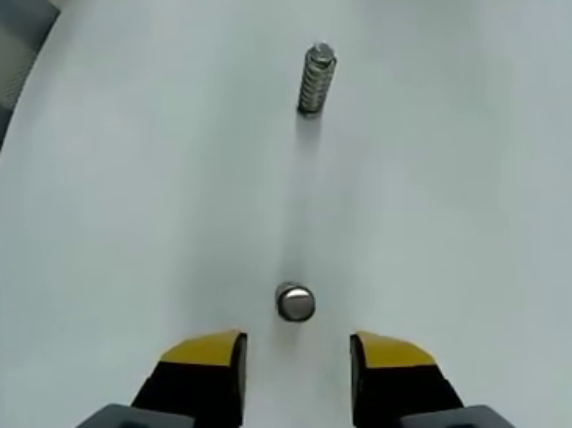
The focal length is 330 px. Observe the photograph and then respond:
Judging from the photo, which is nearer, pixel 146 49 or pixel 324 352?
pixel 324 352

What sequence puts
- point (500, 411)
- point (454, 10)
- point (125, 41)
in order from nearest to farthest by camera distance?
point (500, 411), point (125, 41), point (454, 10)

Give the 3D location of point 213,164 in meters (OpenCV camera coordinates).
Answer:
(-0.043, -0.029, 0.190)

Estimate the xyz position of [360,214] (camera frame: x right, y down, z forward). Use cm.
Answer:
(4.3, 0.1, 18.8)

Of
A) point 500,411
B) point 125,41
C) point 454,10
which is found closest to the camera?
point 500,411

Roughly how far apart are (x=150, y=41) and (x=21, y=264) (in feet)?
0.612

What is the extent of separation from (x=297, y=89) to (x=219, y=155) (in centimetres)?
6.6

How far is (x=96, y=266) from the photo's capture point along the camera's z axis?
0.175 m

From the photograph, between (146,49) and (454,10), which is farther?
(454,10)

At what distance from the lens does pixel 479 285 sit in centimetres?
18.1

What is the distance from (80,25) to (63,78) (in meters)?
0.058

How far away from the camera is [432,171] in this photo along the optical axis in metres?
0.195

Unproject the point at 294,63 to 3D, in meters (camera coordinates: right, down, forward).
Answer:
(0.006, -0.101, 0.207)

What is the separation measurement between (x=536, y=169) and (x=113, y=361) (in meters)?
0.321

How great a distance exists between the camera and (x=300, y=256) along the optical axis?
18.2cm

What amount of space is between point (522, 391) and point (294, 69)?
281 millimetres

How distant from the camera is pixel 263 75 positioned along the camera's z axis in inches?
8.03

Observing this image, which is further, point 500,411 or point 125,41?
point 125,41

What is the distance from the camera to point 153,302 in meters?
0.172

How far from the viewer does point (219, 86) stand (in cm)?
20.1

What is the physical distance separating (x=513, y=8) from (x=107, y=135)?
0.401 m

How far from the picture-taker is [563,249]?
189 millimetres

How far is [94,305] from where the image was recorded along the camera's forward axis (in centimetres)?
17.0
